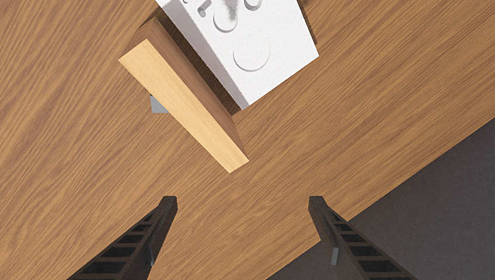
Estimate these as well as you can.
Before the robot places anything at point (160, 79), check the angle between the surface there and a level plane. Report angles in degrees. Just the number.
0
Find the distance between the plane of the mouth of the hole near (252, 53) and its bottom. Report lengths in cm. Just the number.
0.5
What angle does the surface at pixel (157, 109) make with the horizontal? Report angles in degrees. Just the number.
2
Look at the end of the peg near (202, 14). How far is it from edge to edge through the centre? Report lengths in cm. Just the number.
0.7
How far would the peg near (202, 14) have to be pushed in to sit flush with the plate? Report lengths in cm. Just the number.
3.0
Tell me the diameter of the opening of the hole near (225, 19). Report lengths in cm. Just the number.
3.1
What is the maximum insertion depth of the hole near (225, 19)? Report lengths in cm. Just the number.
0.7
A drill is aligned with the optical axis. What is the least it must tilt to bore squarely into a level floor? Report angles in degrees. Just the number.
39
